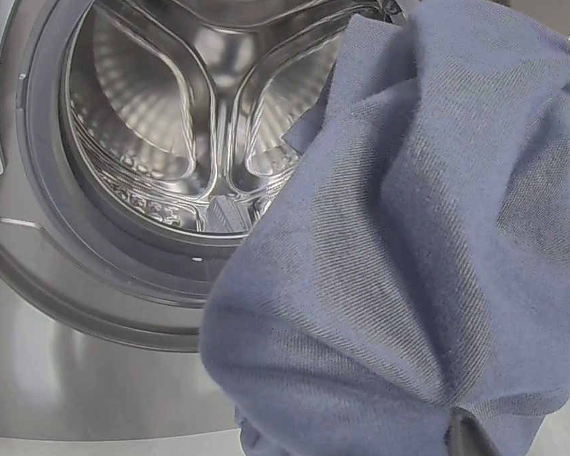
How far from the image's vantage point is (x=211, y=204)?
0.62 metres

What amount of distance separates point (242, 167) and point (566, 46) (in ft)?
1.80

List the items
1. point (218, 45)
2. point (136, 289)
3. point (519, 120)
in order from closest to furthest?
point (519, 120)
point (136, 289)
point (218, 45)

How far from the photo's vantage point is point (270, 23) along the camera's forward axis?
0.47m

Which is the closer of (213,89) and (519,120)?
(519,120)

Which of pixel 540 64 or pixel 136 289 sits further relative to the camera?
pixel 136 289

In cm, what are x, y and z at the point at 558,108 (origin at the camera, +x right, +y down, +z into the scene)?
(8.6, -4.1, 8.6)

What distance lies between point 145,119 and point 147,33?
4.79 inches

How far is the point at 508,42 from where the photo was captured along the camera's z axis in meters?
0.10

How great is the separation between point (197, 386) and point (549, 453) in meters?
0.85

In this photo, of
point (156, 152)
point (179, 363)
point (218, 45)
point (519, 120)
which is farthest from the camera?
point (156, 152)

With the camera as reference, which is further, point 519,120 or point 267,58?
point 267,58

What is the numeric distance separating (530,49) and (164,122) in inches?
20.60

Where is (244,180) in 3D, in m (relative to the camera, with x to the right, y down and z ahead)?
(-0.073, -0.081, 0.637)

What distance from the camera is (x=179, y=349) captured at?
0.38 metres

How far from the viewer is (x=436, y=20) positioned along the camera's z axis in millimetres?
100

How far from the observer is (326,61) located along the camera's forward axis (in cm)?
53.2

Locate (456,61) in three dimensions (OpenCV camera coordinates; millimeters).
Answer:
(46, -49, 86)

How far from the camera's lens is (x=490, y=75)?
0.08m

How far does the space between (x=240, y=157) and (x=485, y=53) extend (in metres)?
0.54

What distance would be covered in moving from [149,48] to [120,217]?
25.8 cm

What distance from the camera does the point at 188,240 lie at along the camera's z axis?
39.2cm

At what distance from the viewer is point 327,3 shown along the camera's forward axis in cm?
46.8
